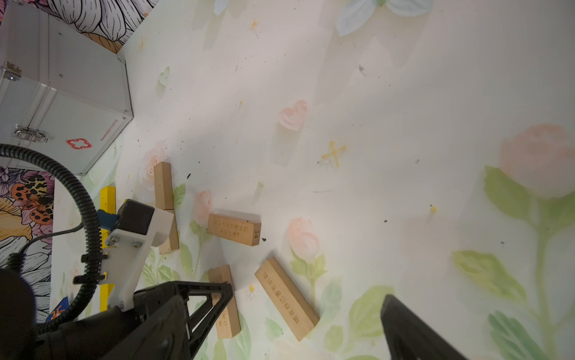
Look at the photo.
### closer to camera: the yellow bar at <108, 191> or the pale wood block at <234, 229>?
the pale wood block

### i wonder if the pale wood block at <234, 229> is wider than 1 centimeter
yes

